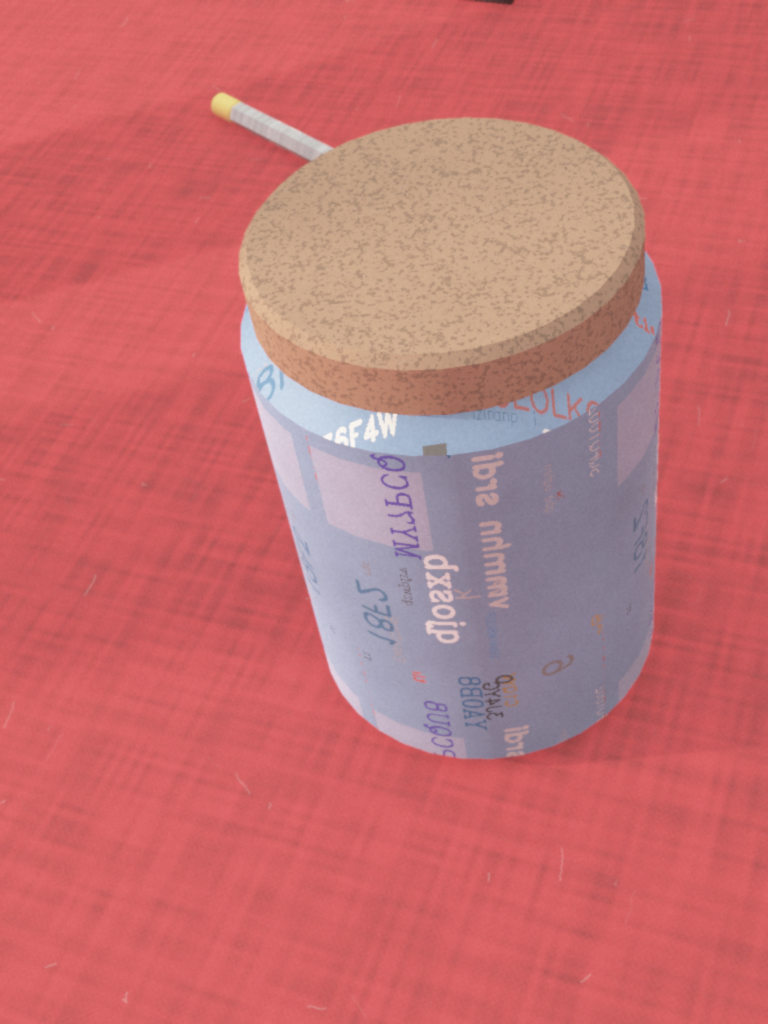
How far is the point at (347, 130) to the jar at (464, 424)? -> Somewhere around 316mm.
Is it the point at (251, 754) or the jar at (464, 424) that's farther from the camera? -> The point at (251, 754) is further.
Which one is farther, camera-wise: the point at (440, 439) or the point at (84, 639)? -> It would be the point at (84, 639).
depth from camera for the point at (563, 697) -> Looks like 309mm.
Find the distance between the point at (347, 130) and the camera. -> Approximately 529mm.
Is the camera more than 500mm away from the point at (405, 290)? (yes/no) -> no
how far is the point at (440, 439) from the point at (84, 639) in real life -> ~165mm
